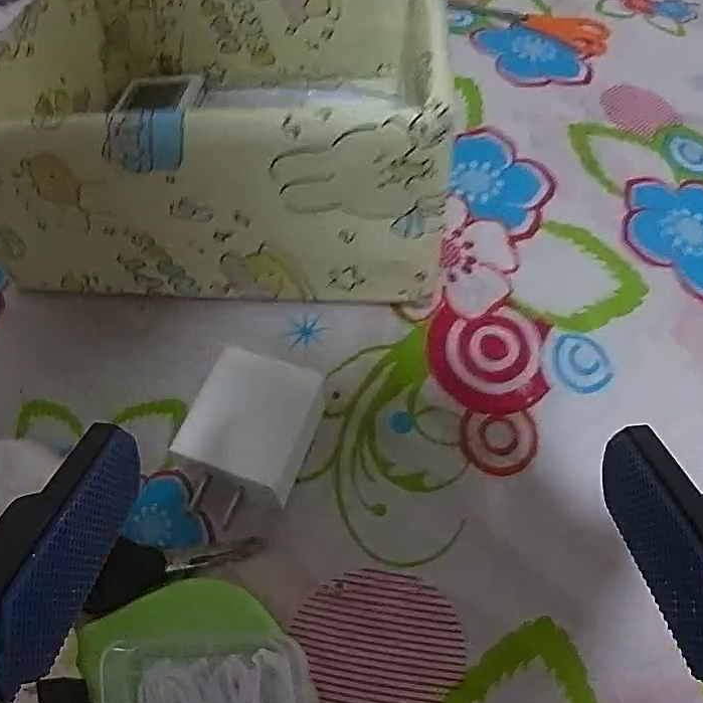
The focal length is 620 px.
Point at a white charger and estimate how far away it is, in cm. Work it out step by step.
Pixel: (248, 427)
Endpoints: (190, 410), (301, 466)
Span in pixels = sqrt((301 - 190)^2 + (466 - 410)^2) = 124 px
True span: about 4.2 cm
Distance = focal length * true span / span in pixels = 620 * 4.2 / 124 = 21.0 cm
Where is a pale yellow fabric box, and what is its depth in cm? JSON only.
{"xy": [304, 201], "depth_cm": 20.4}
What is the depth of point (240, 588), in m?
0.18
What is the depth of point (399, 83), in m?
0.32
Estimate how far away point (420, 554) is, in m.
0.19
